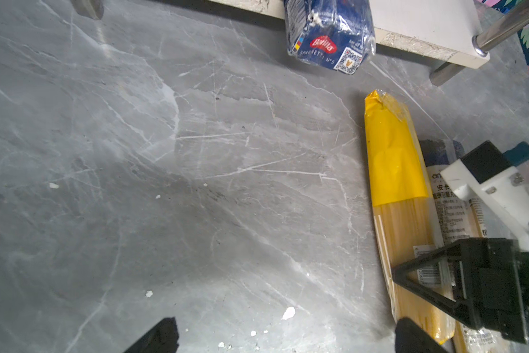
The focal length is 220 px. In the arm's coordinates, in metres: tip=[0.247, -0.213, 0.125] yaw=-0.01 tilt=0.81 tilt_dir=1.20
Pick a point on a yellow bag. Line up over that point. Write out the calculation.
Yellow bag: at (393, 166)
Spot straight below the gripper: (239, 300)
Offset right in the picture ~ 0.162 m
Offset up in the picture ~ 0.131 m
Picture right, in the arm's axes = (cos(yaw), sin(yaw)) = (cos(-0.01), sin(-0.01)) = (1.000, -0.010)
Picture up, in the arm's axes = (-sin(yaw), cos(yaw)) = (0.010, 1.000)
Move = offset right * picture right + offset up * picture up = 0.162 * (1.000, -0.010) + 0.131 * (0.010, 1.000) = (0.163, 0.129) m
New position = tip + move = (0.247, -0.213) + (0.163, 0.129) = (0.410, -0.084) m
Length of the move = sqrt(0.163**2 + 0.129**2) = 0.208 m
Lined up before the move (within 0.02 m)? 0.208 >= 0.02, so no
